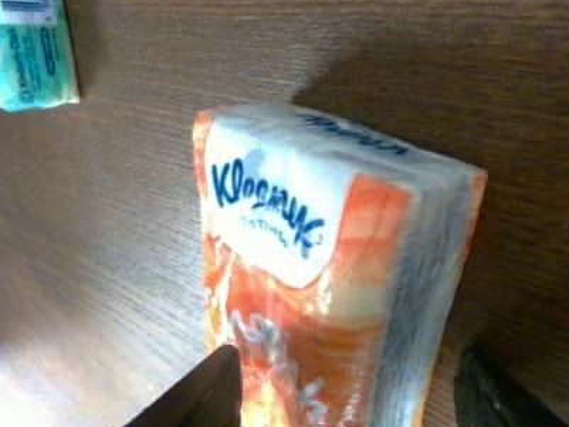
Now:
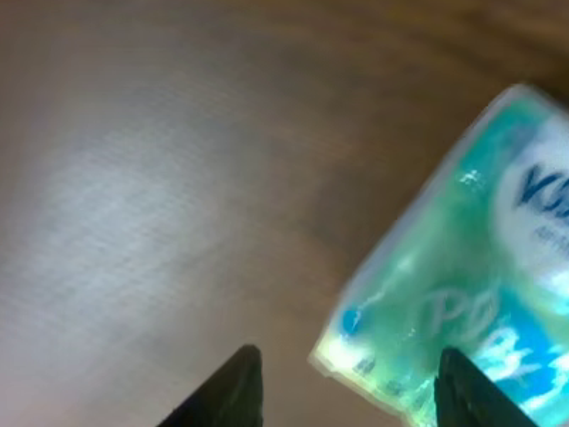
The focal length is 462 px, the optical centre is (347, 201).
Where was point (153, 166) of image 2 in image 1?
[130, 89]
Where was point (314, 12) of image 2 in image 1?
out of view
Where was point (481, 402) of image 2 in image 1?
on the gripper
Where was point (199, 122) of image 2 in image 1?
[147, 27]
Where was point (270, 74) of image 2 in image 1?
out of view
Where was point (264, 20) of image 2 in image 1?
out of view
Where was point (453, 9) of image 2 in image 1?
out of view
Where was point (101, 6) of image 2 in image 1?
out of view
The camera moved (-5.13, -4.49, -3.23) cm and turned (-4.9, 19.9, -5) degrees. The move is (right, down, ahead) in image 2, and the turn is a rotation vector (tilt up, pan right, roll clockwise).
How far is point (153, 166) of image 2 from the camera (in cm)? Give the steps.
Match in image 1: (130, 89)
Lens distortion: small
Without the rotation = (130, 89) rotated by (4.9, -19.9, 5) degrees = (-111, -26)
Disparity in x = -111 - 153 = -264 px
Pixels from centre = -111 - 347 = -458 px
Depth = (focal length * move right - pixels from centre * move ahead) / disparity = (462 * (-5.13) - (-458) * (-3.23)) / (-264) = (-2370.06 - 1479.34) / (-264) = -3849.4 / (-264) = 14.6 cm
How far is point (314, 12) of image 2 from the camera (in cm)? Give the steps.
Match in image 1: out of view, so can't triangulate
Estimated depth ~ 11.3 cm
